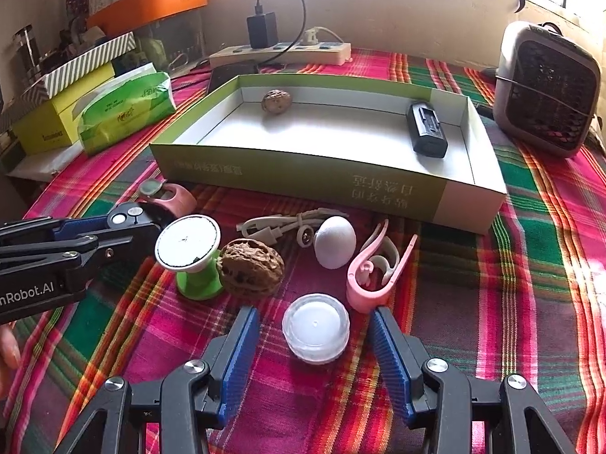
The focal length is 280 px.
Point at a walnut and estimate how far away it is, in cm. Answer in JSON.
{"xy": [275, 100], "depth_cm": 23.7}
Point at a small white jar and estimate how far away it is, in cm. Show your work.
Pixel: (316, 333)
Edge pixels: (282, 329), (349, 329)
Apparent size = 349 - 282 = 67 px
Physical size ≈ 2.7 cm
Distance = focal length · physical size / apparent size = 280 · 2.7 / 67 = 11.3 cm
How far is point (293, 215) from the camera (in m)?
0.170
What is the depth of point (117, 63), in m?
0.415
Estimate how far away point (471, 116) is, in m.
0.196
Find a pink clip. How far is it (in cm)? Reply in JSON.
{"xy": [375, 267], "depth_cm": 13.4}
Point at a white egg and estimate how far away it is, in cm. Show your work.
Pixel: (335, 241)
Edge pixels: (327, 219), (342, 266)
Apparent size = √((342 - 327)² + (266 - 219)²) = 49 px
Physical size ≈ 2.4 cm
Distance = focal length · physical size / apparent size = 280 · 2.4 / 49 = 13.7 cm
